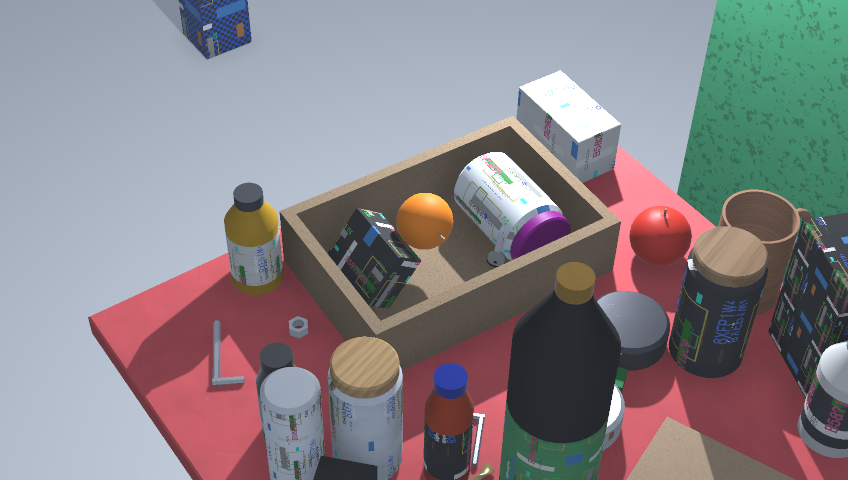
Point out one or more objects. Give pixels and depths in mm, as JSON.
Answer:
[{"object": "can", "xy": [637, 327], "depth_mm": 1338}, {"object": "box", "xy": [569, 125], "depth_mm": 1502}]

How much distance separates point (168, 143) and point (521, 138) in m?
1.609

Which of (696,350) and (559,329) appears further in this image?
(696,350)

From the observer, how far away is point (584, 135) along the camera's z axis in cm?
149.1

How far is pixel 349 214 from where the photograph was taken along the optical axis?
1437mm

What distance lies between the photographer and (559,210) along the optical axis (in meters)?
1.416

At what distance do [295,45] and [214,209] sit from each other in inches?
23.03

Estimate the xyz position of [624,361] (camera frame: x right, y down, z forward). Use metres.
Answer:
(0.202, 0.122, 1.328)

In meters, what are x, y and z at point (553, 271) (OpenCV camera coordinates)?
(0.135, 0.033, 1.378)

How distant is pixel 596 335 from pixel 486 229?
0.411m

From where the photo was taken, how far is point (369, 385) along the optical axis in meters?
1.139

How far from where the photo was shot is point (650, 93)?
3.081m

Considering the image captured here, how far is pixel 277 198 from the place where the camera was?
281.7cm

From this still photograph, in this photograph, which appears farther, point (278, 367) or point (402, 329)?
point (402, 329)

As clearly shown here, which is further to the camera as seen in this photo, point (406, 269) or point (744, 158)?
point (744, 158)

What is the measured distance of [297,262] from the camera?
4.611 ft

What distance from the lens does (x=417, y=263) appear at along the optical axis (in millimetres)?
1370

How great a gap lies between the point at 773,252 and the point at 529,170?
299 mm
